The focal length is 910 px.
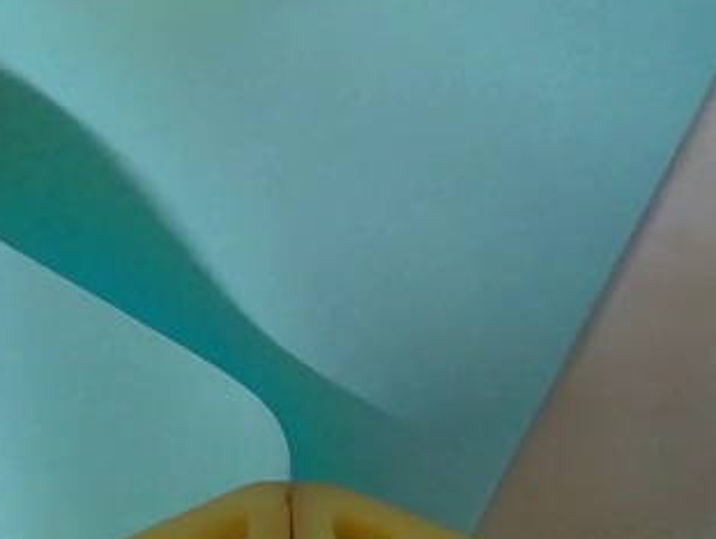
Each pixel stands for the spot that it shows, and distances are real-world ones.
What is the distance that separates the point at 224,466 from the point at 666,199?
0.06 m

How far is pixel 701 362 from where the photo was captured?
0.10m

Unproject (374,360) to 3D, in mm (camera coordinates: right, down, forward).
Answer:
(2, 10, 105)

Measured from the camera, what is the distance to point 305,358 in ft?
0.35

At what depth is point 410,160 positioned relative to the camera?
0.10 metres

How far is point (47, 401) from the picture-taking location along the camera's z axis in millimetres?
113

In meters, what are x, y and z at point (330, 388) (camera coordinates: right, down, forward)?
(-0.003, 0.013, 0.106)

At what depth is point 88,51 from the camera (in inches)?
4.45

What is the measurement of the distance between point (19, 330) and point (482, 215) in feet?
0.20

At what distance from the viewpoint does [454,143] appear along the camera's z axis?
0.337ft

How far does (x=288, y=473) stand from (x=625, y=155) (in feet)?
0.17

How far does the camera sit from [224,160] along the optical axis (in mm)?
109

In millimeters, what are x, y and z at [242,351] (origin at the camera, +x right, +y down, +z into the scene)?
(-14, 10, 109)

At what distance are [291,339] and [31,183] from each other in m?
0.04

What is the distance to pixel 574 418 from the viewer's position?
0.10 m

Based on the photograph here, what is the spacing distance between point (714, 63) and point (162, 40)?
6.4cm

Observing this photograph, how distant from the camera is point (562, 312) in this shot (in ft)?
0.33
